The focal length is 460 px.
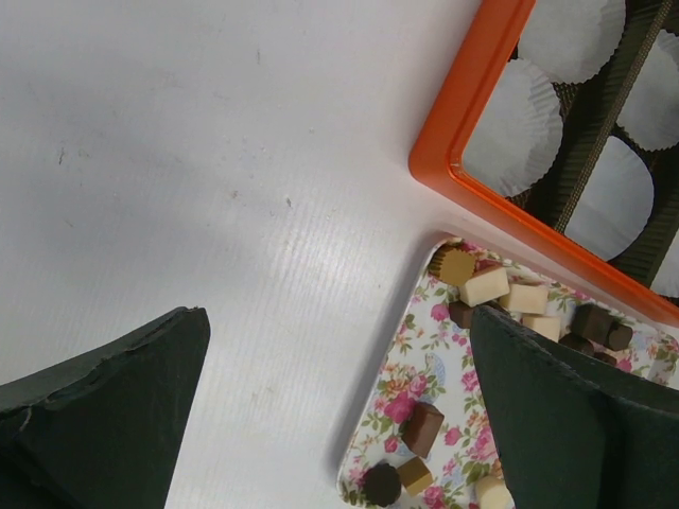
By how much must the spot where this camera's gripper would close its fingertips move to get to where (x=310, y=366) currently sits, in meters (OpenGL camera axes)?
(-0.020, -0.060, -0.177)

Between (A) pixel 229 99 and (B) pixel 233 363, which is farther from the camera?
(B) pixel 233 363

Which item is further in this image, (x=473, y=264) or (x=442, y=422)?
(x=442, y=422)

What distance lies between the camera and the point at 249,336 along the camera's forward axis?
0.309 metres

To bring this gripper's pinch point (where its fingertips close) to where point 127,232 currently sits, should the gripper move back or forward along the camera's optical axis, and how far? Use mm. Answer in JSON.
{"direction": "forward", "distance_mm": 126}

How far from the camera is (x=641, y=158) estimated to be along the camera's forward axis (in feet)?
1.233

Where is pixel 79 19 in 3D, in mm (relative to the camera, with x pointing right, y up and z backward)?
(-143, 129, -252)

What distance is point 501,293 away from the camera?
0.348 meters

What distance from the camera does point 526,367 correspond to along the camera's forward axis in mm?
104

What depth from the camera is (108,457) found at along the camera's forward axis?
0.089m

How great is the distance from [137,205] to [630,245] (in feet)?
1.233

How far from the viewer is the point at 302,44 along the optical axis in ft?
0.960

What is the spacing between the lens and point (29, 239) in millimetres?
259

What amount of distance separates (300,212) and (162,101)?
0.350ft

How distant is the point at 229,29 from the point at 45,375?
24.7 cm

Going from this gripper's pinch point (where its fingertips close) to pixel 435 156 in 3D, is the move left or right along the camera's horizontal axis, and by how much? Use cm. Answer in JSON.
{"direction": "right", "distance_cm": 6.2}

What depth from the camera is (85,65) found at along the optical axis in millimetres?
256

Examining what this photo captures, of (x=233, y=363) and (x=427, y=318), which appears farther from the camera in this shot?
(x=427, y=318)

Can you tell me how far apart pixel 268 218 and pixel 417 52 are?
154 mm

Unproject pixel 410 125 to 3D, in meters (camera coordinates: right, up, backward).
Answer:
(0.050, 0.090, -0.324)

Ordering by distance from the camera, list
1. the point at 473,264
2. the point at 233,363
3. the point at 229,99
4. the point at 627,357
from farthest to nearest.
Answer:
the point at 627,357 → the point at 473,264 → the point at 233,363 → the point at 229,99

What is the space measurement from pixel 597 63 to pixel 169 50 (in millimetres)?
302

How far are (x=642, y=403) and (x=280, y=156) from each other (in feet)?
0.844

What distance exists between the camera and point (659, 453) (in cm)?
6.0

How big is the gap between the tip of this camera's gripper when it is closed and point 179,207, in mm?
172

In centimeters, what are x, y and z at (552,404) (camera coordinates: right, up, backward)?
(4.3, -3.0, -9.1)

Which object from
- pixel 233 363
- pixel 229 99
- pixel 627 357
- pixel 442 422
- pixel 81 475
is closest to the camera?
pixel 81 475
